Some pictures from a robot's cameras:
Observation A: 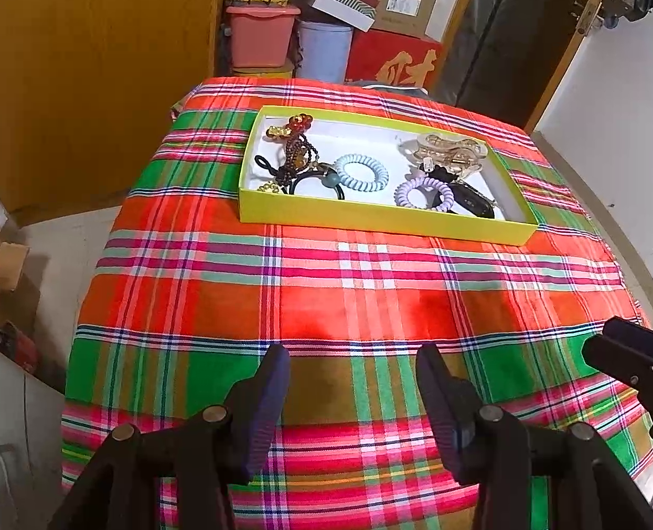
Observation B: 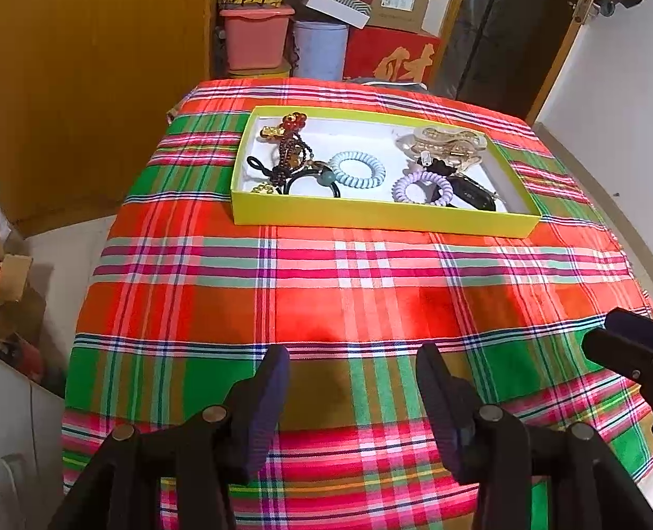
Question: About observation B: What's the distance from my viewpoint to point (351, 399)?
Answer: In camera coordinates, point (351, 399) has a depth of 176 millimeters.

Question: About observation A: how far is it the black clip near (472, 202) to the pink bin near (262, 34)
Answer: The 3D distance between the black clip near (472, 202) and the pink bin near (262, 34) comes to 848 millimeters.

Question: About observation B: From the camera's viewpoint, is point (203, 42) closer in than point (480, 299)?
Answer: no

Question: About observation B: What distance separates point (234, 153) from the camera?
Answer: As far as I can tell, point (234, 153) is 302 millimeters from the camera.

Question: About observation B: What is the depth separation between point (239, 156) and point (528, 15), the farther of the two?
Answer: Behind point (239, 156), at a greater camera distance, sits point (528, 15), by 949 millimeters.

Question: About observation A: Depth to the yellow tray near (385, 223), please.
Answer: The distance from the camera to the yellow tray near (385, 223) is 256 millimeters.

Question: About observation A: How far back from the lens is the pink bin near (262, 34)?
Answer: Relative to the camera, the pink bin near (262, 34) sits at a depth of 763 millimeters.

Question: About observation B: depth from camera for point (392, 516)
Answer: Point (392, 516) sits 133 millimeters from the camera.

